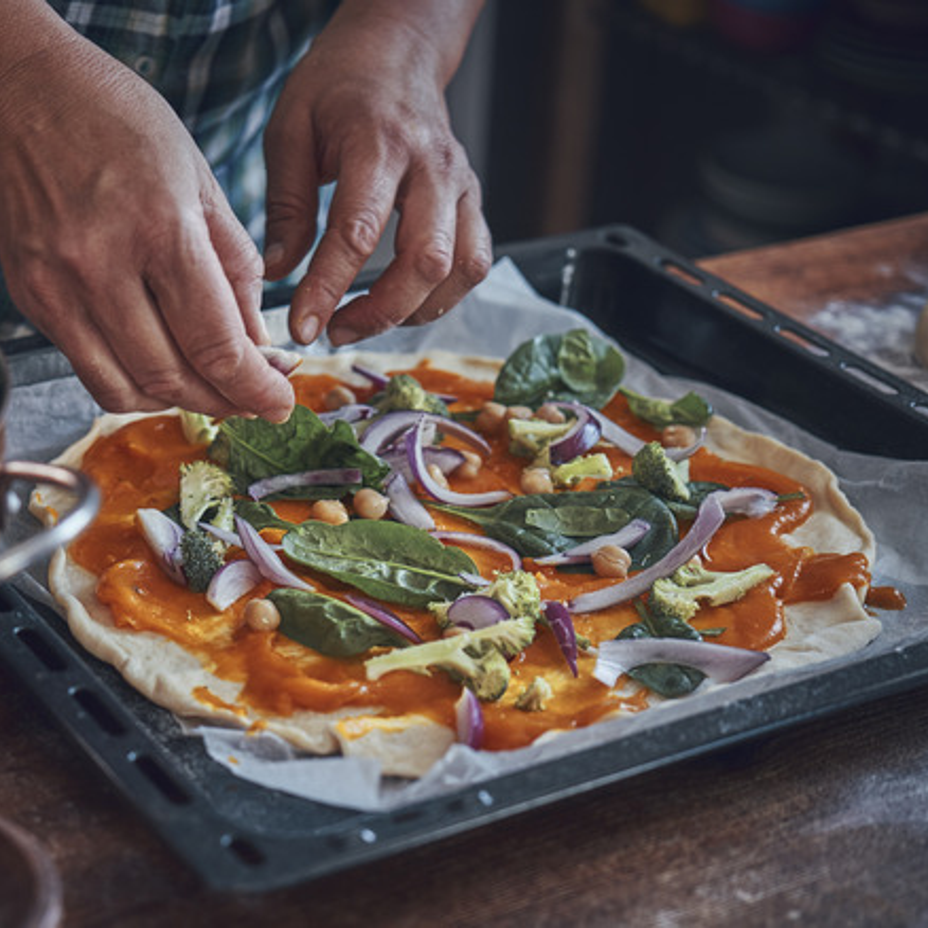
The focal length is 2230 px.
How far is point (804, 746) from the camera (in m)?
0.752
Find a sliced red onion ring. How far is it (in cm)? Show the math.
Pixel: (683, 547)
Edges: (573, 613), (768, 490)
Apparent span = sqrt((768 - 573)^2 + (613 - 490)^2) = 231 px
Real span: about 8.9 cm
Distance from the camera = focal length * real span / apparent span = 2230 * 8.9 / 231 = 85.9 cm
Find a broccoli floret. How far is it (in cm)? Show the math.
Pixel: (462, 657)
Edges: (365, 668), (534, 636)
Apparent span = sqrt((534 - 365)^2 + (668 - 636)^2) = 172 px
Real span: about 6.0 cm
Distance from the camera = focal length * real span / apparent span = 2230 * 6.0 / 172 = 77.8 cm
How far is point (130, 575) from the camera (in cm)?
83.2
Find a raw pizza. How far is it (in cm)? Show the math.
Pixel: (456, 554)
Edges: (49, 573), (869, 541)
Apparent span = sqrt((869 - 49)^2 + (573 - 541)^2) = 821 px
Real span: about 31.1 cm
Distance from the camera = focal length * real span / apparent span = 2230 * 31.1 / 821 = 84.5 cm
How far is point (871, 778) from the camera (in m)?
0.739
